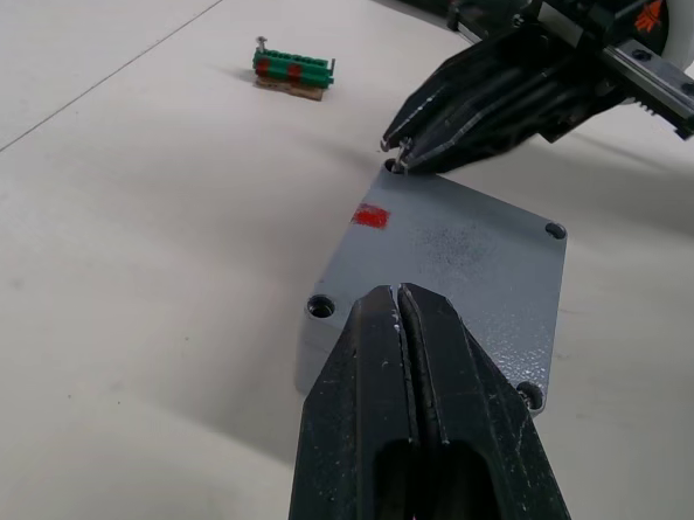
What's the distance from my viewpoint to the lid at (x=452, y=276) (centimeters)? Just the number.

13.5

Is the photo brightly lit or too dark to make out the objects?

Brightly lit

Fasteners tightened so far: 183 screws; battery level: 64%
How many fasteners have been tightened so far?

183 screws have been tightened so far.

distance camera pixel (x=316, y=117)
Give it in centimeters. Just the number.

28.8

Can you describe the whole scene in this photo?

Two dark robotic grippers reach over a pale work surface. One is at a corner of a grey plate-like piece that has holes at its corners and a red mark, while the other points in from the bottom of the view. A small green object with red marks sits farther back.

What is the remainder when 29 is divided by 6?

Five

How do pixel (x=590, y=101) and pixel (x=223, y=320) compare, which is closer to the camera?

pixel (x=590, y=101)

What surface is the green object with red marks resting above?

It is above a pale, whitish tabletop.

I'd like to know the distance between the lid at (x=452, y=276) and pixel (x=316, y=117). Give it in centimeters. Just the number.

18.6

